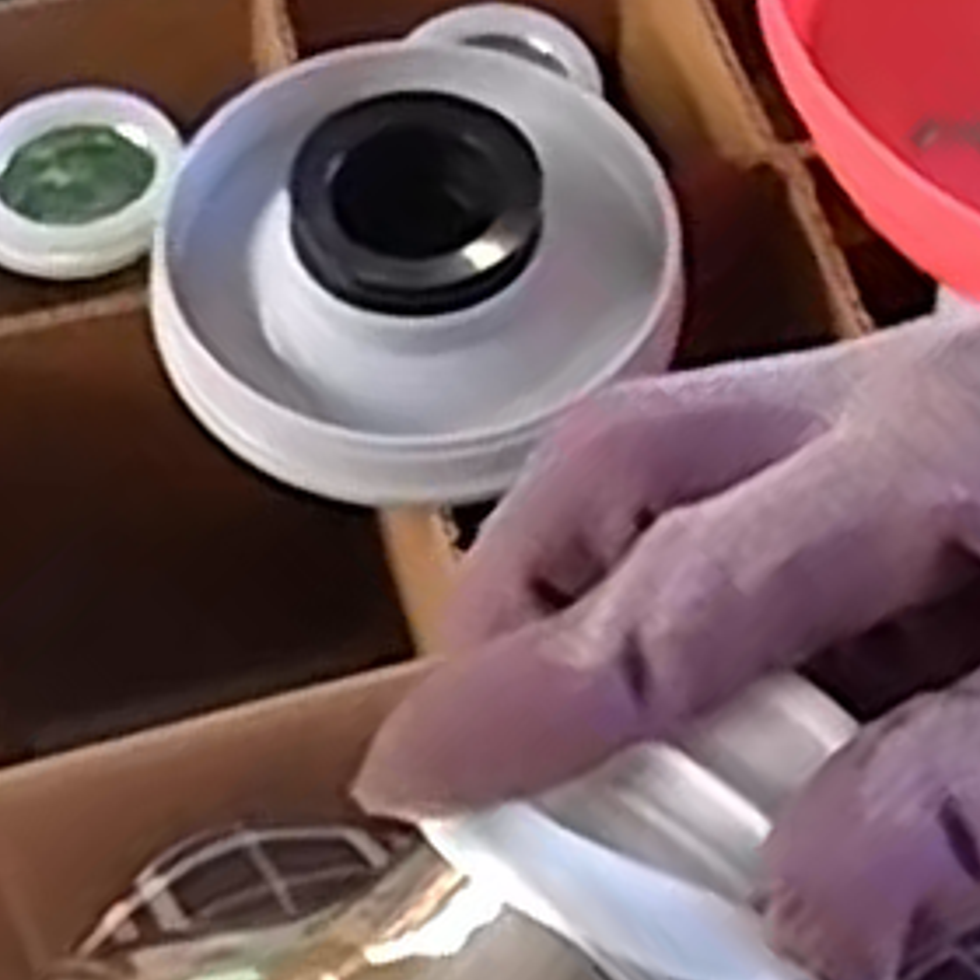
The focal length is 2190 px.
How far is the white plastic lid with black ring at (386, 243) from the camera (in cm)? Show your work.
Opposite edges: (148, 271), (684, 271)
True span ≈ 13.1 cm
Span in the image = 684 - 148 = 536 px
Distance from the camera = focal length × true span / span in the image = 2190 × 13.1 / 536 = 53.5 cm
